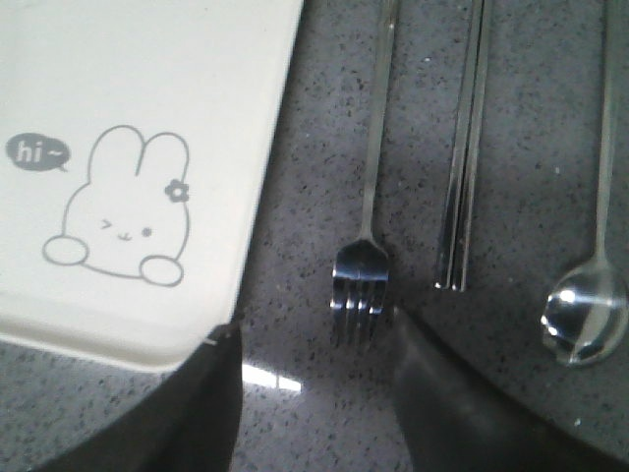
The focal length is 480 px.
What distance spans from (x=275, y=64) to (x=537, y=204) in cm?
14.1

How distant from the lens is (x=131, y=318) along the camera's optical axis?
0.737 ft

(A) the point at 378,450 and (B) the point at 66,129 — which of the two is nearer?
(A) the point at 378,450

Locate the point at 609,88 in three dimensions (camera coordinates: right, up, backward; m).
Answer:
(0.142, 0.065, -0.232)

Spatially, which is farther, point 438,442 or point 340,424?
point 340,424

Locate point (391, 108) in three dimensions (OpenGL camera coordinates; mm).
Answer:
(39, 56, -236)

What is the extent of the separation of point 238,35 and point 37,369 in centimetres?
18.4

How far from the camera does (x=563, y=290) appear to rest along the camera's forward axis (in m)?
0.222

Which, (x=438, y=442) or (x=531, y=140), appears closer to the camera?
(x=438, y=442)

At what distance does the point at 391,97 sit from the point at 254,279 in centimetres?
11.0

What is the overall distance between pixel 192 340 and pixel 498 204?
0.155 m

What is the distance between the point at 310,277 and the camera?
0.226 m

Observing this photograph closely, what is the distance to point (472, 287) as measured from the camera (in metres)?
0.223

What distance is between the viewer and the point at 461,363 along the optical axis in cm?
8.9

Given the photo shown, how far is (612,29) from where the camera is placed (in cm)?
23.6

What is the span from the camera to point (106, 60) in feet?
0.791

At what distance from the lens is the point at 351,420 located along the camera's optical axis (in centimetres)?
21.8
